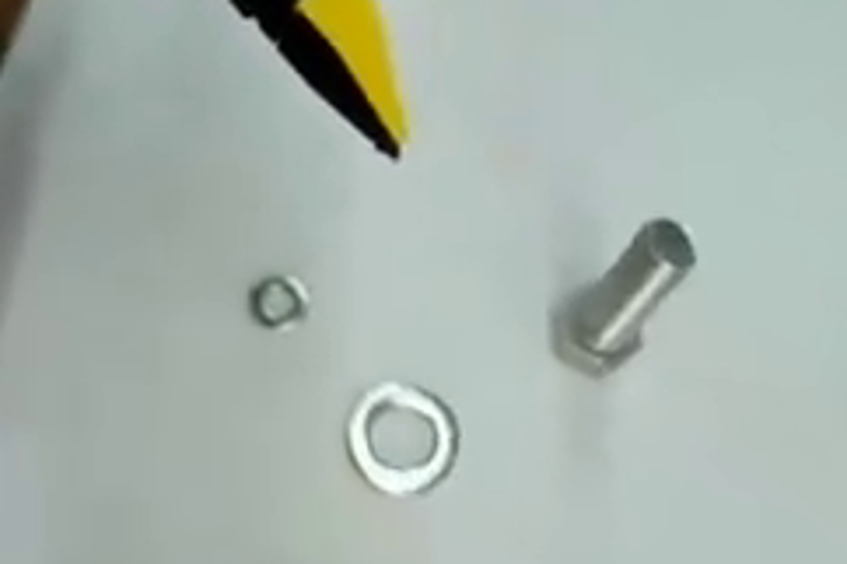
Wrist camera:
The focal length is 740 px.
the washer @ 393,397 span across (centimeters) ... 3.6
